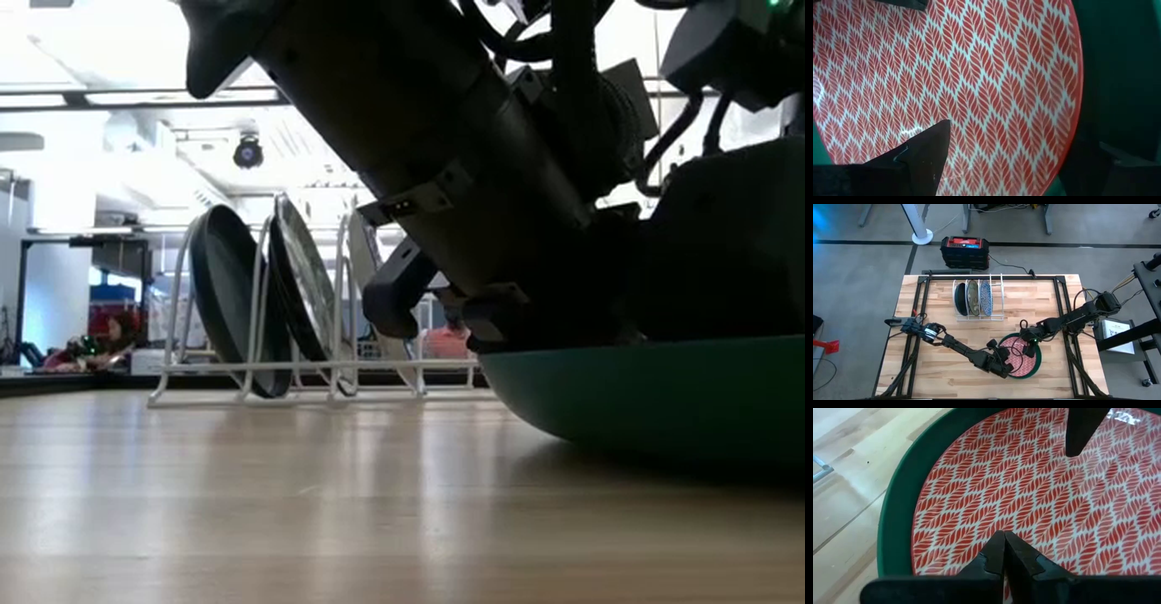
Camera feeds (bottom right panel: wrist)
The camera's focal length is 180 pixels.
By my estimate, the green plate @ (895, 517) is 11.9 cm from the camera.
For pixel (1062, 434) versus pixel (1097, 506), the deeper object is pixel (1062, 434).
Along the camera's viewing axis, pixel (1008, 417) is 15.8 cm out.
